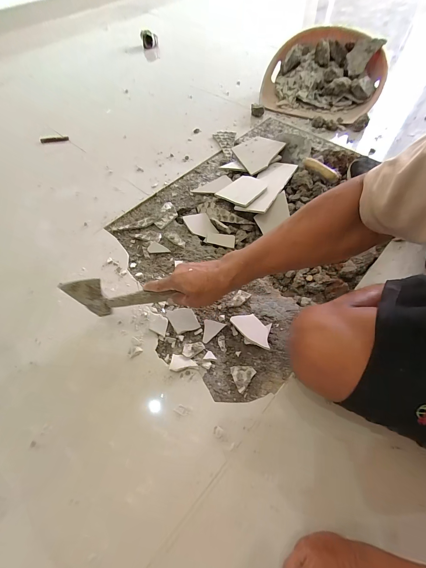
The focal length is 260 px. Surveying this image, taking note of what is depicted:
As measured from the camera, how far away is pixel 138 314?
0.57 m

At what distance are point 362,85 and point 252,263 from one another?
3.134ft

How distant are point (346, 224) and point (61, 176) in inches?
32.61

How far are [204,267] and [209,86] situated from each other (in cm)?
107.0

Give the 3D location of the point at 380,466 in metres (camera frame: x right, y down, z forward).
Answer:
(0.269, 0.292, 0.417)

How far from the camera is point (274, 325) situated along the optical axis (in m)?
0.56

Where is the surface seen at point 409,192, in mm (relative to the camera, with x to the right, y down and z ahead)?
(198, -92, 261)

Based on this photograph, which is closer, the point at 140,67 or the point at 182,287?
the point at 182,287

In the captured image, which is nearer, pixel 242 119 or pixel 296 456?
pixel 296 456

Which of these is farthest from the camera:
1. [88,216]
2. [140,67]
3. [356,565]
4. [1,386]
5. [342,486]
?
[140,67]

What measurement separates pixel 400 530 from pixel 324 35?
1.53 metres

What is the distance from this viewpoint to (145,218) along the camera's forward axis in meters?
0.72

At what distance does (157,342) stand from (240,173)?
0.57 metres

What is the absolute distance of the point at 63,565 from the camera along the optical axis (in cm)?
37.9

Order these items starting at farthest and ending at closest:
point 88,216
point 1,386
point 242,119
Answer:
point 242,119 > point 88,216 > point 1,386

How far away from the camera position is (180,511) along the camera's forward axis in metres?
0.41

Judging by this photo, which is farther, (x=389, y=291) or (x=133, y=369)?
(x=133, y=369)

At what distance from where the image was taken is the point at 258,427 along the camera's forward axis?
454 millimetres

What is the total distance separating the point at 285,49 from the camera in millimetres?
1034

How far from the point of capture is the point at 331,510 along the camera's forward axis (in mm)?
395

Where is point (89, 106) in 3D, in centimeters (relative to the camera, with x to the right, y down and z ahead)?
(-53.7, -77.3, 113.4)

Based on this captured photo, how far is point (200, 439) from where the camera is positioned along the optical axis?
451 millimetres

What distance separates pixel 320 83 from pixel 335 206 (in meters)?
0.96
